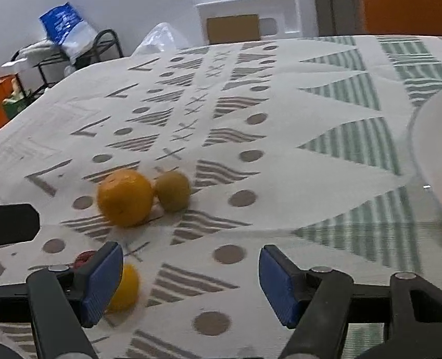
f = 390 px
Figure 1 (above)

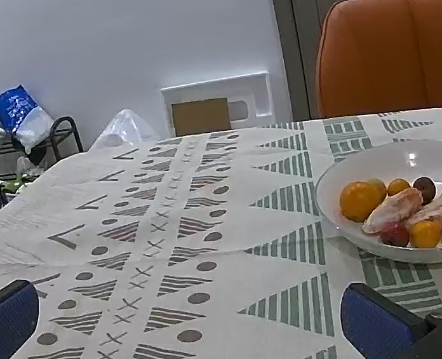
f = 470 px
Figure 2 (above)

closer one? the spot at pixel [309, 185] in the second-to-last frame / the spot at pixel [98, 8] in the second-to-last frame The spot at pixel [309, 185] in the second-to-last frame
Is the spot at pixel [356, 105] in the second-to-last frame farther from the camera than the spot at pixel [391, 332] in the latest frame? Yes
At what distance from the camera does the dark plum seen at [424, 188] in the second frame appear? About 43.4 centimetres
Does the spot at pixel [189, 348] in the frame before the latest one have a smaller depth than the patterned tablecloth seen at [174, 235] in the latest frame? Yes
